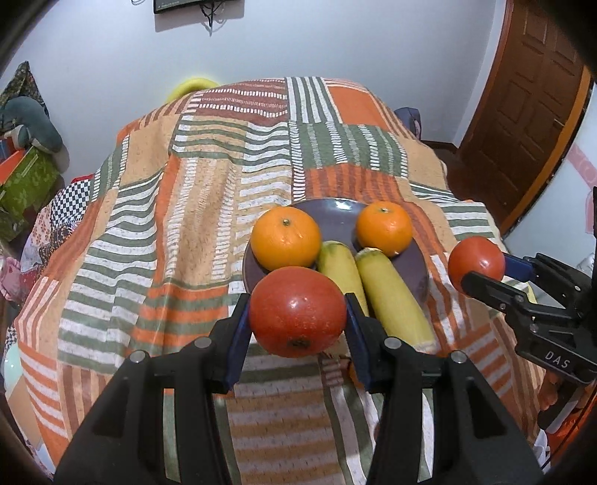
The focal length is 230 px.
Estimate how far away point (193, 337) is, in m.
0.184
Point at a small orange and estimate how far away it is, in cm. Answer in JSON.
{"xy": [284, 236], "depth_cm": 19.7}
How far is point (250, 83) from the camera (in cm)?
41.9
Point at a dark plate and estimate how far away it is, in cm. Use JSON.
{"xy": [334, 216], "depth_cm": 27.5}
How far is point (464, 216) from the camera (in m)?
0.293
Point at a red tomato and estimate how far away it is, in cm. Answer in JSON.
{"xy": [297, 309], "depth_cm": 9.0}
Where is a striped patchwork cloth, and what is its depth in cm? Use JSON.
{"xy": [146, 273], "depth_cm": 21.4}
